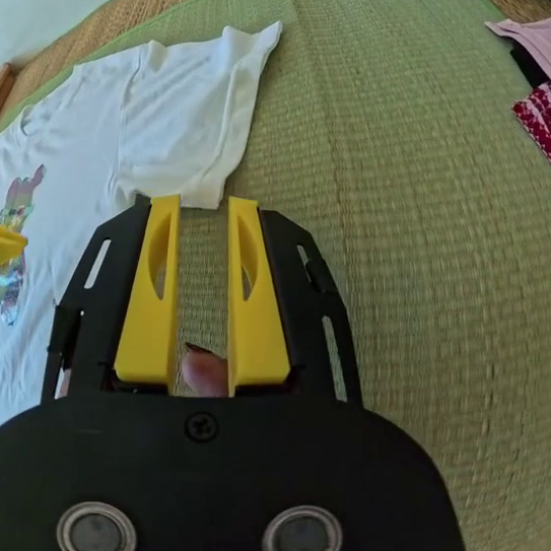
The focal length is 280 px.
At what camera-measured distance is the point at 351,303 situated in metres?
0.163

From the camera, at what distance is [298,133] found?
193 mm

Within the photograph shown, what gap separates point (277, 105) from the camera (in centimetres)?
20.4

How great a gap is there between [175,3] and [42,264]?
1.510 feet

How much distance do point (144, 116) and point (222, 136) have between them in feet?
0.401

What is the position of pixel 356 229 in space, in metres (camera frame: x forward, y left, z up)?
(0.170, -0.049, 0.026)

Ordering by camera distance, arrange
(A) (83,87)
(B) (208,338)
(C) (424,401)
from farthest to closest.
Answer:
(A) (83,87), (B) (208,338), (C) (424,401)

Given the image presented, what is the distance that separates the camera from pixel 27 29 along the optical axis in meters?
0.387

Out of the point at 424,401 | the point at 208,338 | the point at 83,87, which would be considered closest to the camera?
the point at 424,401

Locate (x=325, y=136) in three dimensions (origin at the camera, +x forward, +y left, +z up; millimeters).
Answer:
(185, -39, 95)

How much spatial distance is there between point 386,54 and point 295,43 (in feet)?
0.284

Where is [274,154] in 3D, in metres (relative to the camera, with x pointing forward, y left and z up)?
(0.197, -0.002, 0.087)

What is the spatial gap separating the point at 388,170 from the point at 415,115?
51mm

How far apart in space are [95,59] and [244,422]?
57.3cm

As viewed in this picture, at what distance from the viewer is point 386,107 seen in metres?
0.179

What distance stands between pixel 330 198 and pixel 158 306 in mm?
137

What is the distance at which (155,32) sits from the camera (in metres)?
0.292

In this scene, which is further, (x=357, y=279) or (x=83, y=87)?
(x=83, y=87)

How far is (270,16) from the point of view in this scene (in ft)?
0.744

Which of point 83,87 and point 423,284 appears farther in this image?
point 83,87

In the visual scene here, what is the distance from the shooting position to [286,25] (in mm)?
218

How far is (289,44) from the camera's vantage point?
0.212 m

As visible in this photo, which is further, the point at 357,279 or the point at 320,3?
the point at 320,3
